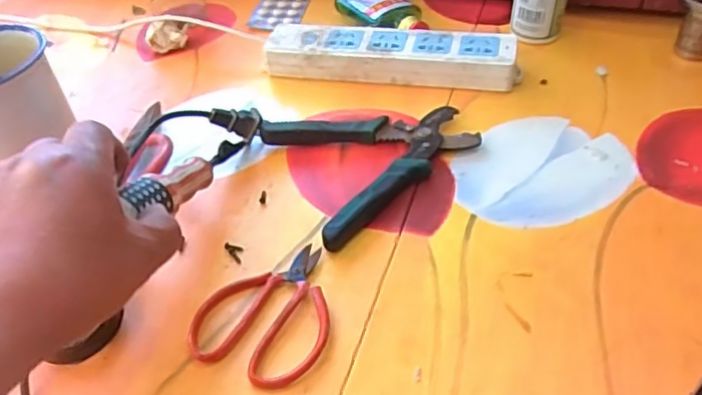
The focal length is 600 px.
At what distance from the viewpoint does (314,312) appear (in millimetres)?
372

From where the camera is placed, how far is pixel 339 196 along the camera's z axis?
1.493ft

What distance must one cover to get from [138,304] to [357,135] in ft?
0.690

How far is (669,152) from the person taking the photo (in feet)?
1.534

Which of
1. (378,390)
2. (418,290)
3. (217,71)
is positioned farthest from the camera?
(217,71)

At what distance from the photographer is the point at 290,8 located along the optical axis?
26.19 inches

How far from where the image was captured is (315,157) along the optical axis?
487 mm

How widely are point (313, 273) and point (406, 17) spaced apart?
30.8cm

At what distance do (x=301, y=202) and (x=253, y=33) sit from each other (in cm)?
26.9

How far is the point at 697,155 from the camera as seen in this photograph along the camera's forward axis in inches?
18.12

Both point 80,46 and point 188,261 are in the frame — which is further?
point 80,46

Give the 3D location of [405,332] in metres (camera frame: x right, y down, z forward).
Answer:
(0.033, 0.082, 0.361)

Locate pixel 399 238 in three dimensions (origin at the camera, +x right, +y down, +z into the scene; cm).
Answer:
(3.4, 2.8, 41.5)

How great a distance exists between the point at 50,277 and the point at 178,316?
132mm

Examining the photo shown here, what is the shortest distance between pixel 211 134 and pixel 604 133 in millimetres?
328

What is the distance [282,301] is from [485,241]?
0.474ft

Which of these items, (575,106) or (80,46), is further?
(80,46)

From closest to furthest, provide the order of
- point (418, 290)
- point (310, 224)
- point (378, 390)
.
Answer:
point (378, 390) → point (418, 290) → point (310, 224)

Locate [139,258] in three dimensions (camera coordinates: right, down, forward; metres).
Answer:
(-0.107, 0.031, 0.302)

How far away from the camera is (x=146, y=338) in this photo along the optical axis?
1.222ft

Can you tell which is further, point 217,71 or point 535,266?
point 217,71

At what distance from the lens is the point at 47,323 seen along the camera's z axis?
26.0 centimetres

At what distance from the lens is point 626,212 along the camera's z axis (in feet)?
1.398
